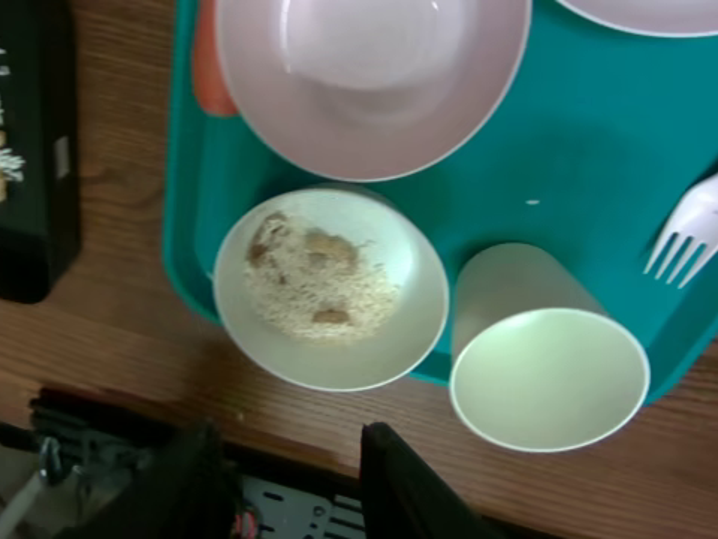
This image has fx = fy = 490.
1. The bowl at [355, 366] vs the white fork at [711, 211], closer to tool tip? Reply in plain English.
That's the bowl.
2. How far forward must the end effector still travel before its fingertips draw level with the cup at [551, 364]? Reply in plain English.
0.127 metres forward.
3. In gripper coordinates, how is the tray at [627, 113] offset from the fingertips? Reply in plain English.
Looks like 0.156 metres to the right, 0.040 metres up and 0.161 metres forward.
4. What is the lateral distance, with direction, from the gripper tips to the cup at [551, 364]? Reply in plain English.
0.131 metres to the right.
